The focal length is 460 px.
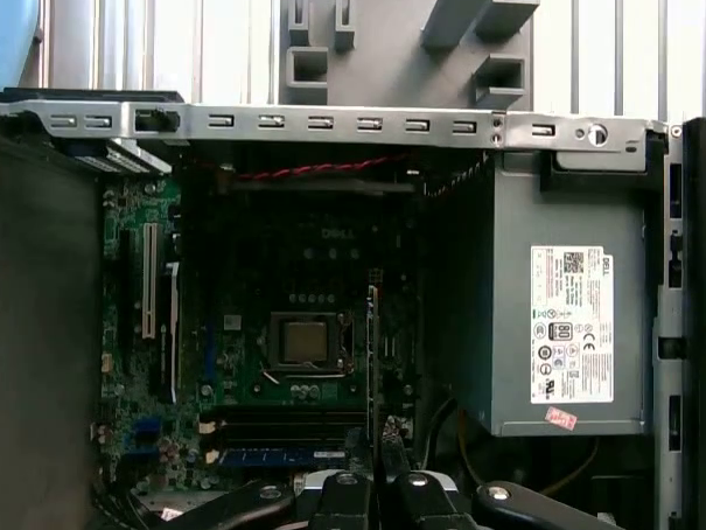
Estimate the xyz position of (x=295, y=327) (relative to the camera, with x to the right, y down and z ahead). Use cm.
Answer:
(-4.4, 4.8, 35.5)

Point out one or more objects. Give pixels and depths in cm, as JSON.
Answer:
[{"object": "square silver processor socket", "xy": [307, 343], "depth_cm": 35.6}, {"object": "power supply", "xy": [556, 332], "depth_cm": 22.9}]

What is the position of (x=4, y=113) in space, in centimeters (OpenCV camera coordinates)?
(-15.7, -6.8, 20.3)

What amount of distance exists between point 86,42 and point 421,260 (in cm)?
32.0

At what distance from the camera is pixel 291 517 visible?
0.107 metres

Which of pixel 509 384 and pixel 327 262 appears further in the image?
pixel 327 262

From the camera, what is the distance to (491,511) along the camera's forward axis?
0.350 feet

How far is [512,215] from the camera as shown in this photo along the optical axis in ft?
0.748

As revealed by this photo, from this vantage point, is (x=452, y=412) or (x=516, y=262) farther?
(x=452, y=412)

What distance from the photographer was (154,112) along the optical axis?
202 millimetres

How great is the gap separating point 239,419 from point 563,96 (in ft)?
1.226

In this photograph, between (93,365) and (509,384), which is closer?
(509,384)

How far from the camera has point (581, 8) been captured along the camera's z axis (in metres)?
0.395

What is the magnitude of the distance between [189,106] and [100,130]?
0.040 m

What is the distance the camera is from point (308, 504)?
11.4 cm

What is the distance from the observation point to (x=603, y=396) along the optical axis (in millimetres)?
230

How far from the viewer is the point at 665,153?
0.225 metres

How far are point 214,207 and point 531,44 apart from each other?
0.973 ft
